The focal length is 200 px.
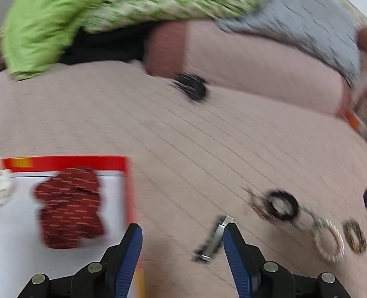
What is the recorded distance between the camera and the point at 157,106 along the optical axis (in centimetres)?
37.4

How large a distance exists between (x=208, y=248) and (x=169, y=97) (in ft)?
1.035

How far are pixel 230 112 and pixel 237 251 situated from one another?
360mm

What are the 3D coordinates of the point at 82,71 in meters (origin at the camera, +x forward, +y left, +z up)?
(0.430, 0.249, 0.203)

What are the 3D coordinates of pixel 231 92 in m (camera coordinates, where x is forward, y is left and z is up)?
(0.510, -0.124, 0.152)

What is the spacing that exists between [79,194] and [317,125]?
607 mm

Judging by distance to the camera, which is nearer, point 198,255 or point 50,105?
point 198,255

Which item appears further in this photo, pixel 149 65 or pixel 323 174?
pixel 149 65

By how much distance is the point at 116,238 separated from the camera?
6.44 inches

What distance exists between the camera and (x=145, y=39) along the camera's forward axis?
51.7cm

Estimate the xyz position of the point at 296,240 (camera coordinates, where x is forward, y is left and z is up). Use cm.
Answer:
(20.4, -14.4, -10.9)

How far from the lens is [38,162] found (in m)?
0.186

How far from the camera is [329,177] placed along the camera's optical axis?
1.054 ft

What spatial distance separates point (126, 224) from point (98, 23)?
1.727 ft

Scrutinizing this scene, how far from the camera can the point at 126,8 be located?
0.425m

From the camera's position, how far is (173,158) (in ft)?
0.890

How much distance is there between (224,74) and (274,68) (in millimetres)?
165

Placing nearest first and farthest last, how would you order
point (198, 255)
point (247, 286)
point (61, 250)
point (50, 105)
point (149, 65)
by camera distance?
point (247, 286)
point (61, 250)
point (198, 255)
point (50, 105)
point (149, 65)

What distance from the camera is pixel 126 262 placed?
0.078m

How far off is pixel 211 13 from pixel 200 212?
20.72 inches

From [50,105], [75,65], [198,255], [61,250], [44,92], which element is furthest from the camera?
[75,65]

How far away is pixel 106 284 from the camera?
0.201 ft

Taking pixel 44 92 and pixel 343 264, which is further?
pixel 44 92
